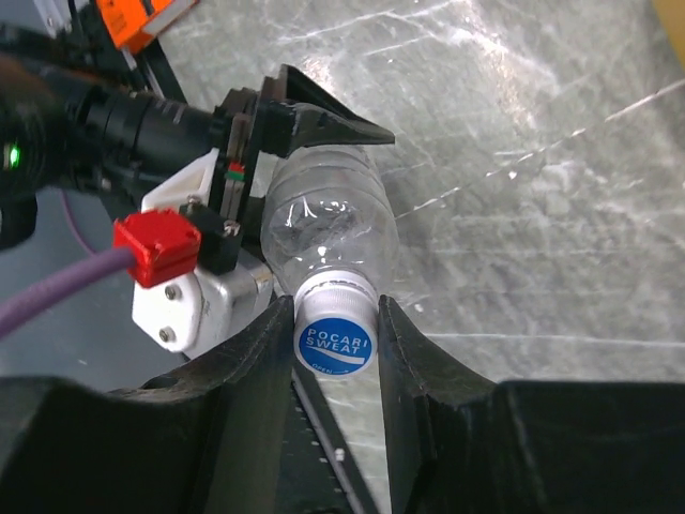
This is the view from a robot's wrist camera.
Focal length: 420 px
The blue-topped white cap lies roughly 0.6 in from the fingertips.
The separation between the fingertips and the bottle measures 1.6 in.
